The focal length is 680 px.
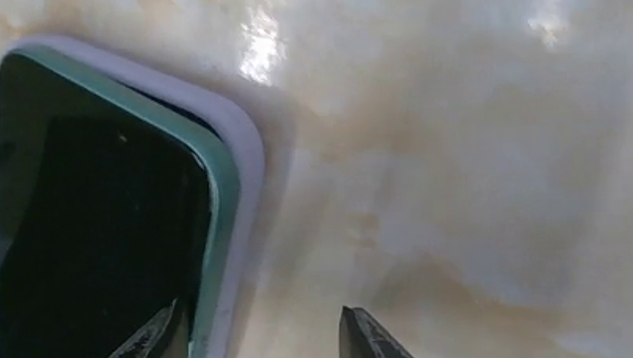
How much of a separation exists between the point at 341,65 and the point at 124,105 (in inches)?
1.81

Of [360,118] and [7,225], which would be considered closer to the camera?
[360,118]

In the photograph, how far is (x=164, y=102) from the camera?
14.8 centimetres

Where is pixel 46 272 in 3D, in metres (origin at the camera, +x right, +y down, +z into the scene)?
(-0.070, 0.024, 0.171)

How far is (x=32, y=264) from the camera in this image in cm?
17.3

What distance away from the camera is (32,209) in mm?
167

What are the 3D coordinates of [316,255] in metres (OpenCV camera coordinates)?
(0.000, 0.018, 0.155)

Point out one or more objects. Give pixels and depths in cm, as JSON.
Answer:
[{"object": "pale lilac phone case", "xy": [241, 178], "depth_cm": 14.7}]

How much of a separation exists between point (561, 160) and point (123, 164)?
8.9 cm

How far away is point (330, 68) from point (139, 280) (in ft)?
0.212

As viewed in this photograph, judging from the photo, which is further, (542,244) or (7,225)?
(7,225)

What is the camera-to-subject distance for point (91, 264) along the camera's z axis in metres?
0.161

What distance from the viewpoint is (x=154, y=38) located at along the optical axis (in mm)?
159

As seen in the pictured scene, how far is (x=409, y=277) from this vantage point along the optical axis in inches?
5.77

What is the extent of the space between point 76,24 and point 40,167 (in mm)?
37

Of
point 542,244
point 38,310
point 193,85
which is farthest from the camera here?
point 38,310

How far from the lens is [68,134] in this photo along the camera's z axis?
15.2 cm

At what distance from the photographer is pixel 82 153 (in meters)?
0.152
